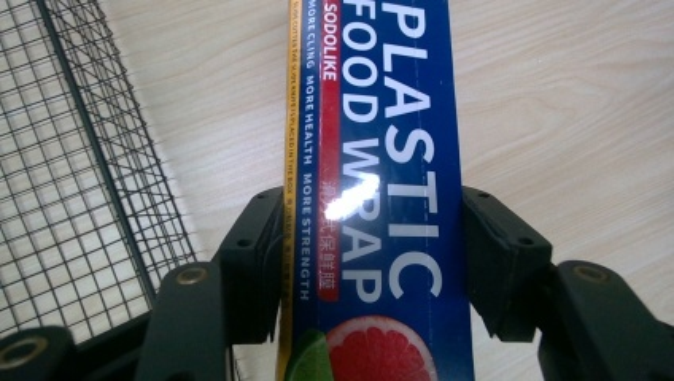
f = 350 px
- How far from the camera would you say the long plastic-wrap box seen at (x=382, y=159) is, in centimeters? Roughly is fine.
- 9 cm
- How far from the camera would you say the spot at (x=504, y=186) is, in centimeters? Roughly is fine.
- 25 cm
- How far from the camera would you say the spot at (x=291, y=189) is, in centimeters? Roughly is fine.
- 9 cm
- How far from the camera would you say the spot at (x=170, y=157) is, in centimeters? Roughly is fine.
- 23 cm
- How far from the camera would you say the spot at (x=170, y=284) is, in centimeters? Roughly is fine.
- 6 cm
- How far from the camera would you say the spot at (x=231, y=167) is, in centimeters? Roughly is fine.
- 23 cm
